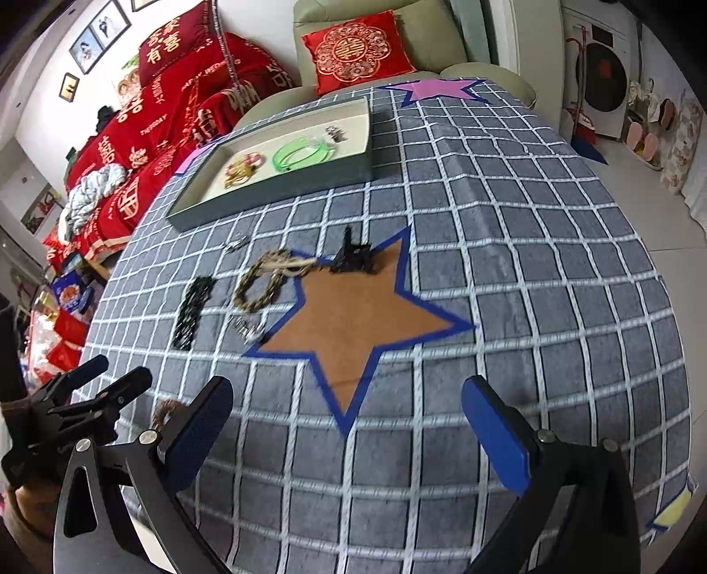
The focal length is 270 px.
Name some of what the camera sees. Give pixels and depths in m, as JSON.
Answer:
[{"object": "purple star", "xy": [435, 88], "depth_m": 0.377}, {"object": "brown star", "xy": [358, 318], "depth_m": 0.187}]

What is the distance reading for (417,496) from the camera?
0.393ft

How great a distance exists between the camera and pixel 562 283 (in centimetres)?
15.1

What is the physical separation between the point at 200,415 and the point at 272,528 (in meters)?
0.12

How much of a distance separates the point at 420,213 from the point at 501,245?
7.5 cm

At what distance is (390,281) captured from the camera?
0.20 meters

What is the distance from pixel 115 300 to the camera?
321 mm

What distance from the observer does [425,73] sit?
0.71 m

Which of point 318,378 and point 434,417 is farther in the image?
point 318,378

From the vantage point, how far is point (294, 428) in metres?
0.16

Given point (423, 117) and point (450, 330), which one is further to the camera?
point (423, 117)

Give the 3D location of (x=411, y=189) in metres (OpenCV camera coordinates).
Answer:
(0.062, -0.107, 0.239)

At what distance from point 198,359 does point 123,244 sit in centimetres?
182.6

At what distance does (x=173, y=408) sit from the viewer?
188 mm

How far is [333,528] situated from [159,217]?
0.54m

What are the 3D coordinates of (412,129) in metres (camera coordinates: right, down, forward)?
(0.089, -0.229, 0.301)

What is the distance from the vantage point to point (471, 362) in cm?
14.9

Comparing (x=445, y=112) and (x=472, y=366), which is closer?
(x=472, y=366)
